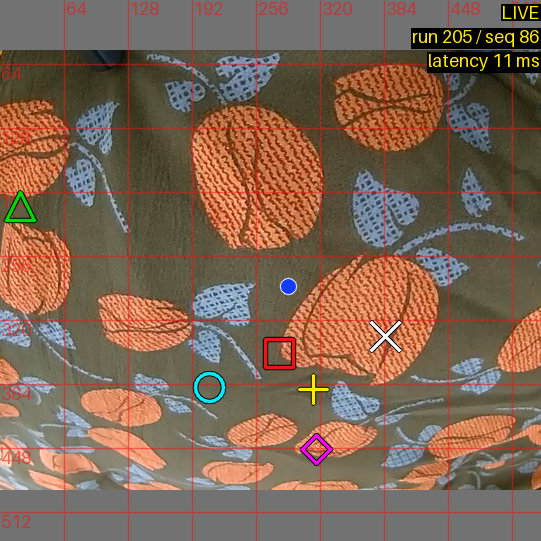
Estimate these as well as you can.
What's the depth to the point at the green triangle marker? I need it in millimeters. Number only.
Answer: 101
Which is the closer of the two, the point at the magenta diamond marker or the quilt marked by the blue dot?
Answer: quilt marked by the blue dot
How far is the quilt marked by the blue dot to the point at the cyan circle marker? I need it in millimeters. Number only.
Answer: 56
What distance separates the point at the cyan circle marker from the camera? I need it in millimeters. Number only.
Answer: 139
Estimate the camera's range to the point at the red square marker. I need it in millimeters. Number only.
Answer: 125
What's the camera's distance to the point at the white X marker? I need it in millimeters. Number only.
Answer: 119
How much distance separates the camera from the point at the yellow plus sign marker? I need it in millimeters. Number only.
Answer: 137
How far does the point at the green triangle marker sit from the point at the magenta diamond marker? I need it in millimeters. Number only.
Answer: 150
